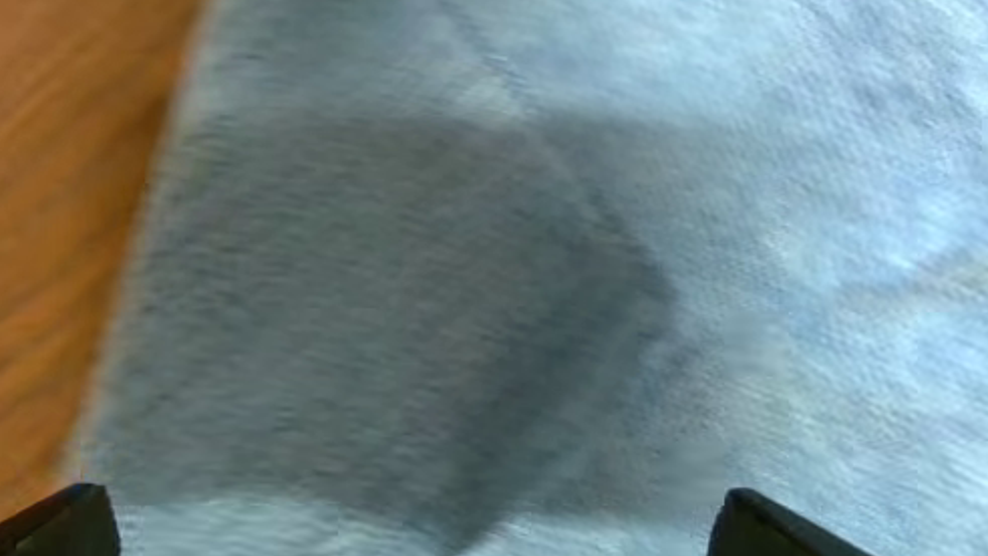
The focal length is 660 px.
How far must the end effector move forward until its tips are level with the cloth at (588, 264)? 58 mm
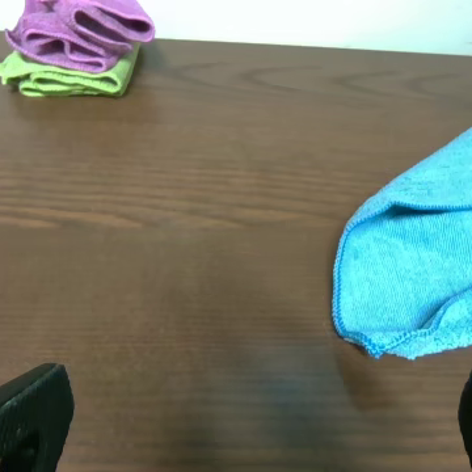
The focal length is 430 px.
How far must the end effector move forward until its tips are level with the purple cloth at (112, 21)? 387 mm
